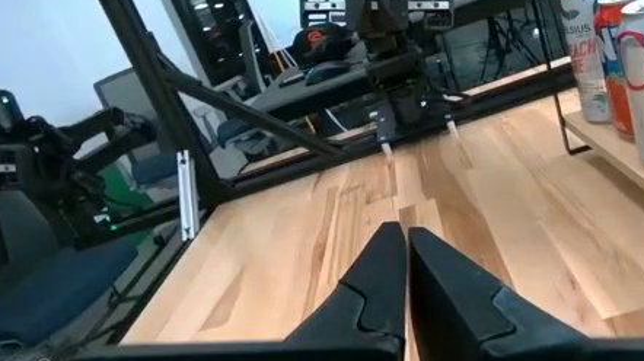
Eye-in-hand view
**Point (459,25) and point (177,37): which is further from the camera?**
point (177,37)

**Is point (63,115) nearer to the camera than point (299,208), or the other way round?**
point (299,208)

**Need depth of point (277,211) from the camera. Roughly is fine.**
0.70 m

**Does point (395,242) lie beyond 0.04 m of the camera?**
yes

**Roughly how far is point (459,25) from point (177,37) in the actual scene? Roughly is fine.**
3.00 m

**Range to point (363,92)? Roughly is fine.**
1.17 m

